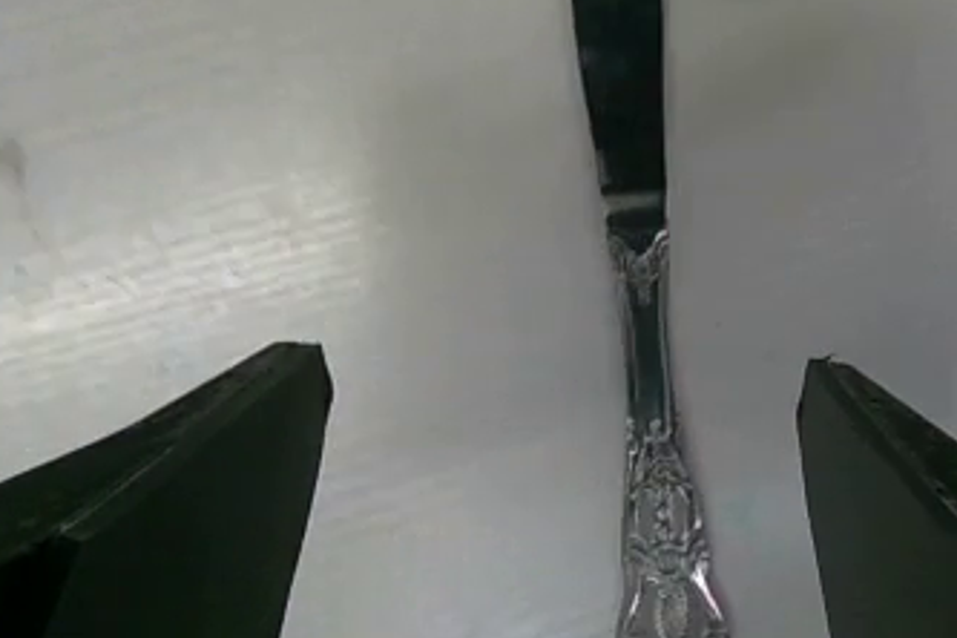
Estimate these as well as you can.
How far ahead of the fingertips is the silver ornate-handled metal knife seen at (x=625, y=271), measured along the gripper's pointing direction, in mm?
Something like 80 millimeters.
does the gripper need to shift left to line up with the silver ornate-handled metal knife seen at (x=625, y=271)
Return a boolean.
False
